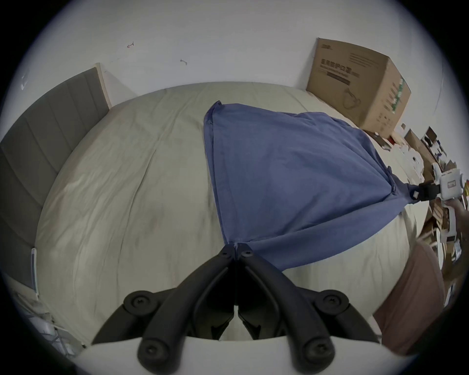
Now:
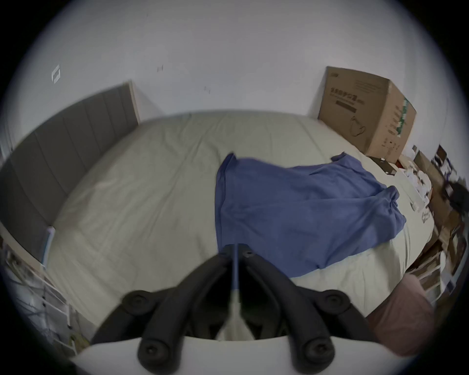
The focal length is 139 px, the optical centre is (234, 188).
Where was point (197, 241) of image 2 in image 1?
[182, 247]
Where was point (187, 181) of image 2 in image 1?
[162, 165]
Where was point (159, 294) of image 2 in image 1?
on the gripper
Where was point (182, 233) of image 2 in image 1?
[160, 238]
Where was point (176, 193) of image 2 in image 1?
[149, 183]
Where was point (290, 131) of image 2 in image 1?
[279, 100]
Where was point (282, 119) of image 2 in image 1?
[268, 89]
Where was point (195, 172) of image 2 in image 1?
[171, 152]
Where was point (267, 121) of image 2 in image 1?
[253, 91]
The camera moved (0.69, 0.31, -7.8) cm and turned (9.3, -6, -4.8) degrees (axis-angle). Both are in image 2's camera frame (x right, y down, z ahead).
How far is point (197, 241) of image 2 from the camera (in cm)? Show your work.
Same point in image 1: (182, 247)
Lens distortion: too large to triangulate
Estimated depth ≈ 23.9 cm
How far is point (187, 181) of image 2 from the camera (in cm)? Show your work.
Same point in image 1: (162, 165)
Lens distortion: too large to triangulate
Estimated depth ≈ 35.3 cm
